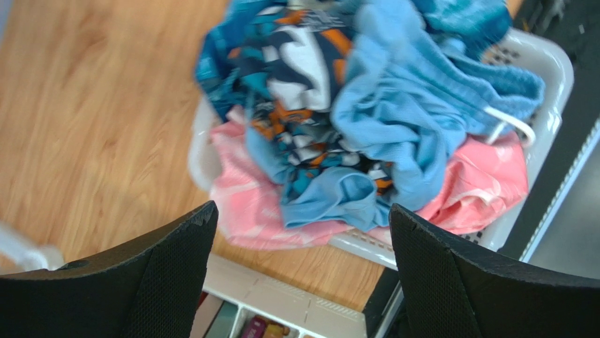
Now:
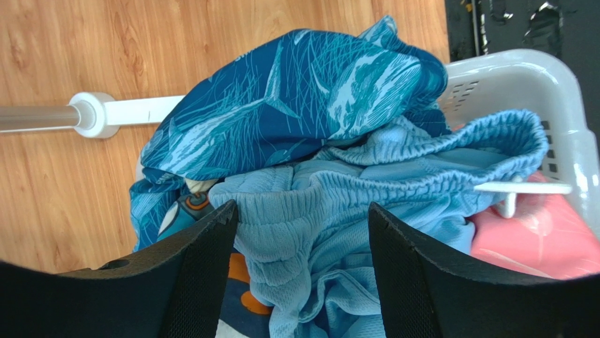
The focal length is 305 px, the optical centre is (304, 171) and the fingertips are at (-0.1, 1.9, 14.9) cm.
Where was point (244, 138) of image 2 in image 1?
out of view
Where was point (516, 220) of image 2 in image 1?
[492, 147]
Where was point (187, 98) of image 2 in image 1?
out of view
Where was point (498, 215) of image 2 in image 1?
[482, 141]
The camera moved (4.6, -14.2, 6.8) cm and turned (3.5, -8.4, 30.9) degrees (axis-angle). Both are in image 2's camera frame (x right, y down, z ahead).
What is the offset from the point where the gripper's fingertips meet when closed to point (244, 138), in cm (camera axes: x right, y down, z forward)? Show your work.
Same point in image 1: out of view, so can't triangulate
Estimated depth: about 19.0 cm
Right of the camera = (x - centre x) * depth / focal length = (244 - 304) * 19.0 / 305 = -3.7 cm
Down from the camera = (y - centre y) * depth / focal length = (138 - 171) * 19.0 / 305 = -2.1 cm
Offset = (right, down, depth) - fingertips = (-3.7, -2.1, 19.0) - (-0.1, 1.9, 14.9) = (-3.6, -4.0, 4.1) cm
Would closing now pinch that exact spot? no
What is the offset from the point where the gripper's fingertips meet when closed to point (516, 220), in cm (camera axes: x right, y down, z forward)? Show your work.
Same point in image 1: (492, 147)
Lens distortion: small
With the camera's turn undone = (492, 147) rotated by (-3.5, 8.4, -30.9) degrees = (516, 50)
Shift in y = 50 - 220 = -170 px
Pixels from centre = 50 - 171 = -121 px
Depth = (focal length * move down - pixels from centre * move ahead) / shift = (305 * (-14.2) - (-121) * 6.8) / (-170) = (-4331 - (-822.8)) / (-170) = -3508.2 / (-170) = 20.6 cm
Right of the camera: about 14.5 cm
Down from the camera: about 3.3 cm
Offset = (right, down, depth) - fingertips = (14.5, 3.3, 20.6) - (-0.1, 1.9, 14.9) = (14.6, 1.4, 5.7) cm
Would closing now pinch that exact spot? no
